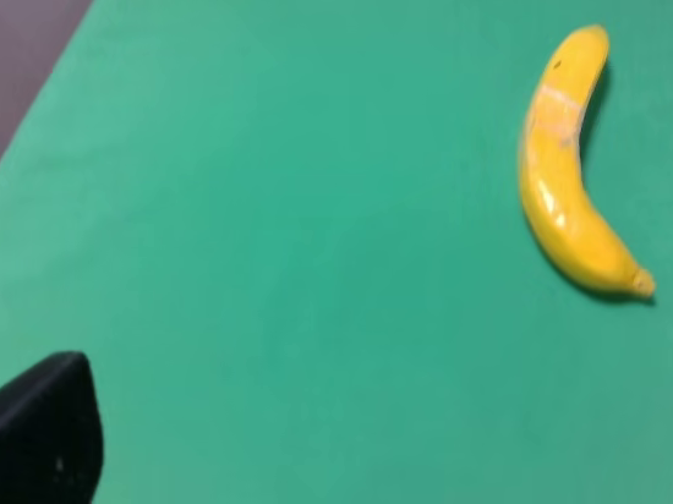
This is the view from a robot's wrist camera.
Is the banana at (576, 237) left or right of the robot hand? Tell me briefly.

Right.

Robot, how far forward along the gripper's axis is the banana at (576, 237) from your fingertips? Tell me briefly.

The banana at (576, 237) is 24.5 centimeters ahead.

